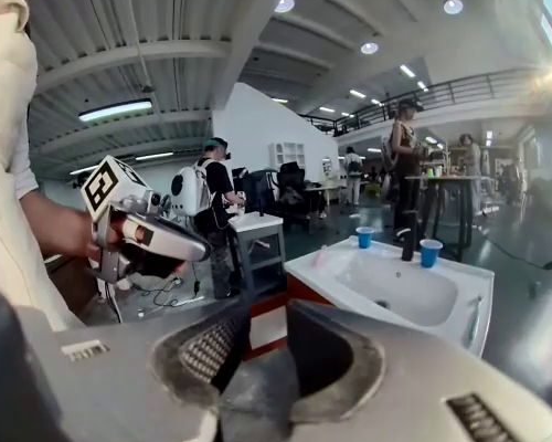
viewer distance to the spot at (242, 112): 3358 mm
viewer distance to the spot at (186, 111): 2775 mm
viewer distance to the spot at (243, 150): 3479 mm
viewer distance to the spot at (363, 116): 5144 mm
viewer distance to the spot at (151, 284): 1871 mm
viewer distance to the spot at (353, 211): 3528 mm
